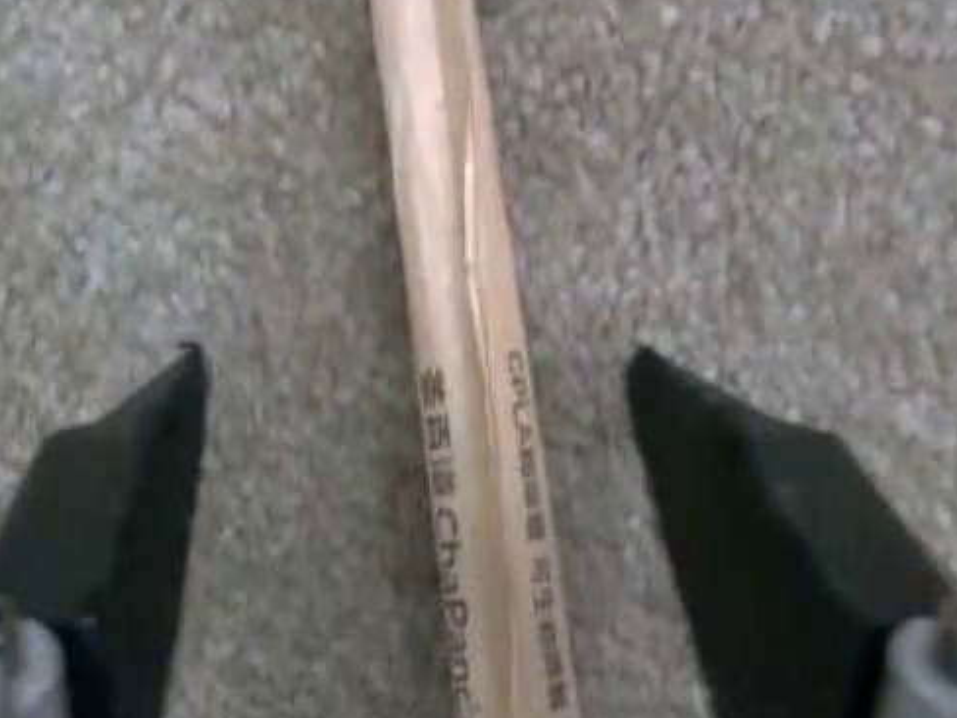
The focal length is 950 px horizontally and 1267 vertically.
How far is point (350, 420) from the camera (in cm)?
17.2
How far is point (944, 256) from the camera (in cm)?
16.3
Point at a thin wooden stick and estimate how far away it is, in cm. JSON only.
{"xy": [467, 512], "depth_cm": 15.0}
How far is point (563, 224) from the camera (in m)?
0.17
